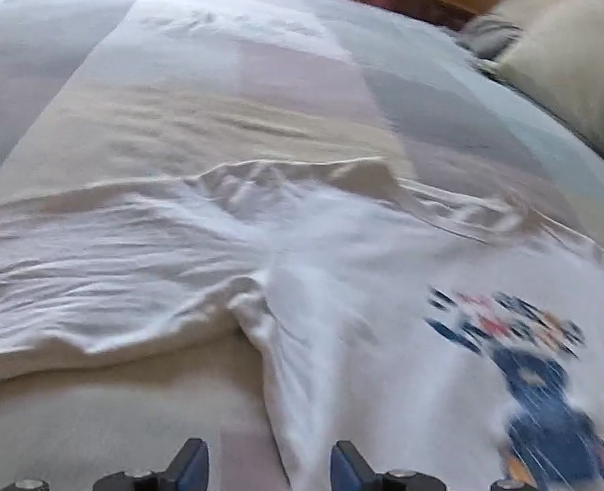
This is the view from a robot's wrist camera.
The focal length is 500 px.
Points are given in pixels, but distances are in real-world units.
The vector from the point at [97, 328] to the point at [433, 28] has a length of 154.1 centimeters.
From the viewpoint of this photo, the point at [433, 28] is 147.2 centimeters away.
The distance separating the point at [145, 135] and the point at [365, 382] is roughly 27.2 centimeters.
